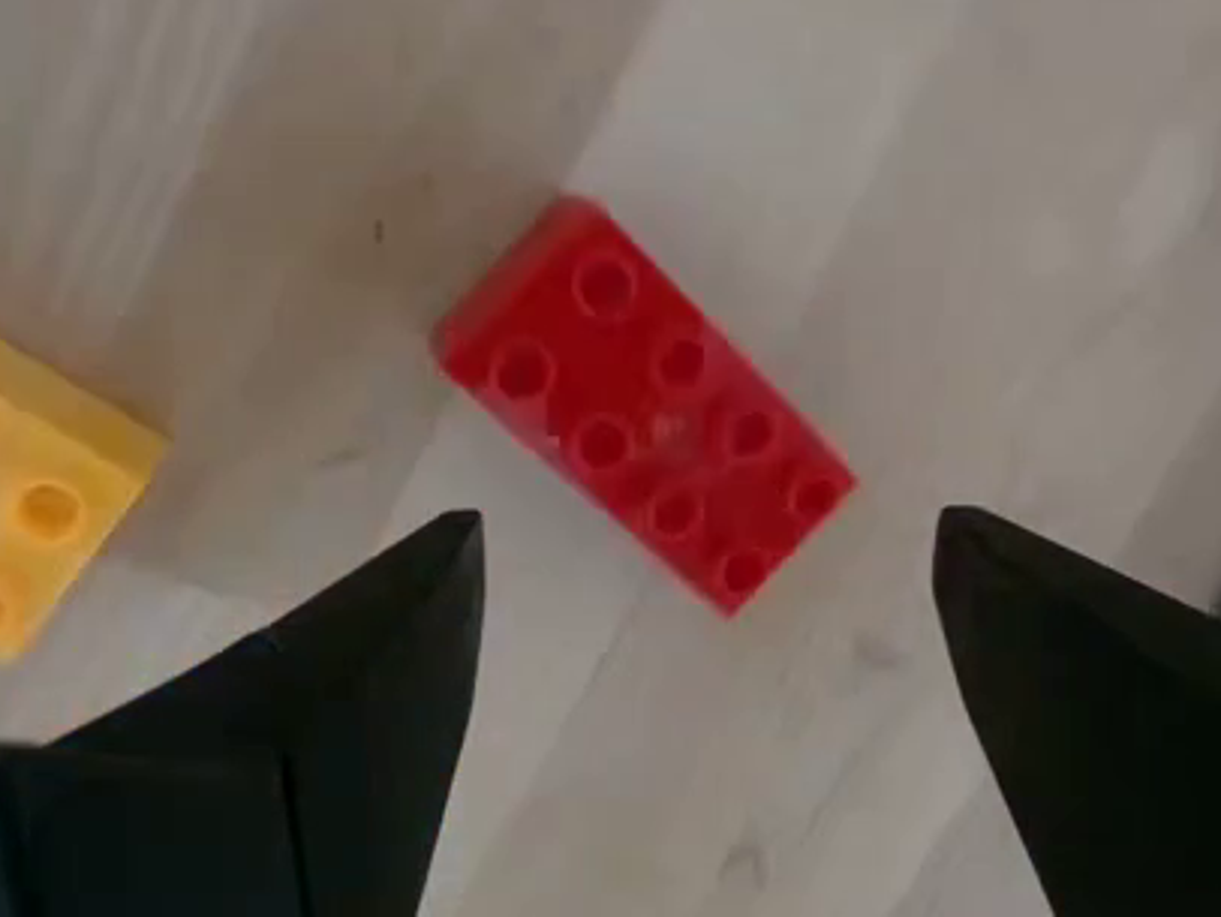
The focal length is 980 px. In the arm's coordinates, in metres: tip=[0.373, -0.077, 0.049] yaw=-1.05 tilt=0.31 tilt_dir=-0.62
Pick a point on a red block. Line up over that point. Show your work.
Red block: pixel (645, 401)
Going straight down, the gripper lands at: (614, 457)
Offset right in the image ≈ 0.004 m
Offset up in the image ≈ 0.008 m
Image right, in the arm's axes = (cos(yaw), sin(yaw)) = (cos(-1.05), sin(-1.05)) = (0.498, -0.867)
Image up, in the arm's axes = (-sin(yaw), cos(yaw)) = (0.867, 0.498)
Move = offset right × image right + offset up × image up = 0.004 × (0.498, -0.867) + 0.008 × (0.867, 0.498) = (0.009, 0.001) m
Goal = tip + move = (0.373, -0.077) + (0.009, 0.001) = (0.382, -0.076) m
Length of the move = √(0.009² + 0.001²) = 0.009 m
Lined up before moving (within 0.02 m)? 0.009 < 0.02, so yes
